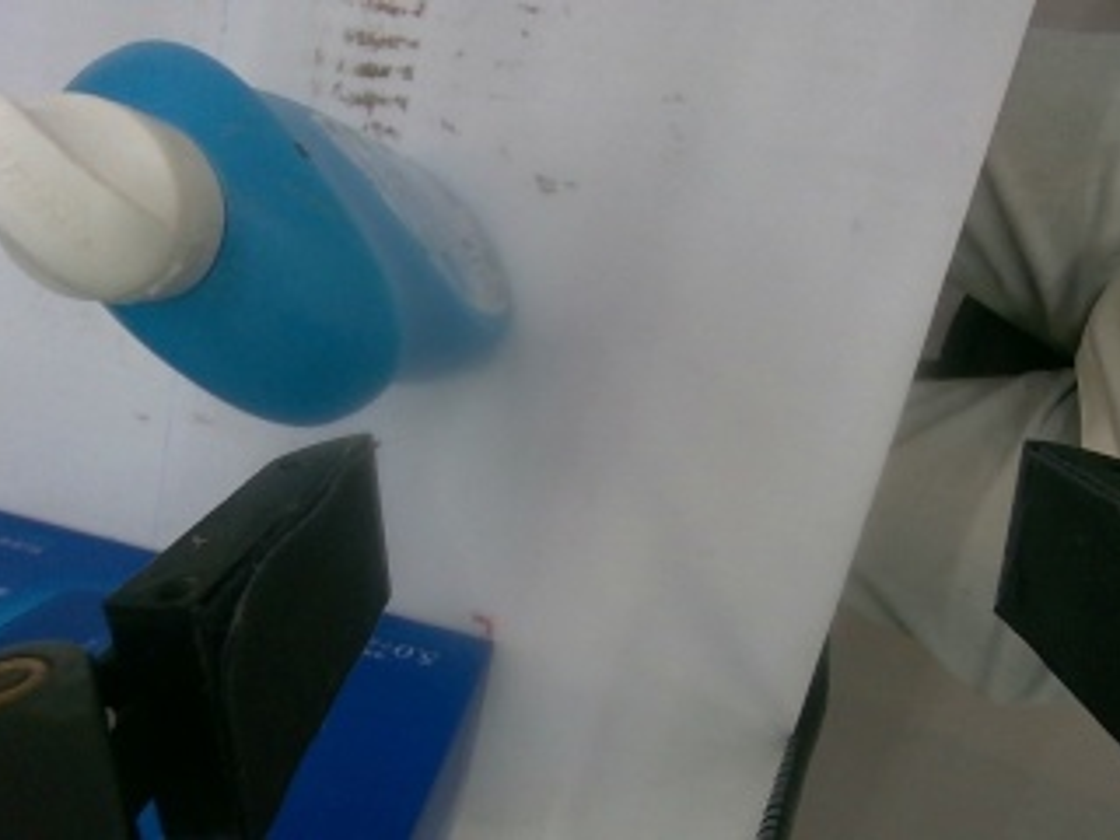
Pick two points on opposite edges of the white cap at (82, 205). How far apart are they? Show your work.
True size ≈ 3.1 cm
Opposite edges: (82, 96), (82, 295)
Size in pixels = 295 − 96 = 199 px
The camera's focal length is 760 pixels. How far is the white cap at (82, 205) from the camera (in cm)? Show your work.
Distance from the camera = focal length × true size ÷ size in pixels = 760 × 3.1 ÷ 199 = 11.8 cm
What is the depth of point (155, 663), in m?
0.062
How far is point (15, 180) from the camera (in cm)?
11.3
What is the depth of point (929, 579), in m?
0.439
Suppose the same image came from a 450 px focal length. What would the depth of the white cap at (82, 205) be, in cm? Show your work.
Distance from the camera = focal length × true size ÷ size in pixels = 450 × 3.1 ÷ 199 = 7.0 cm
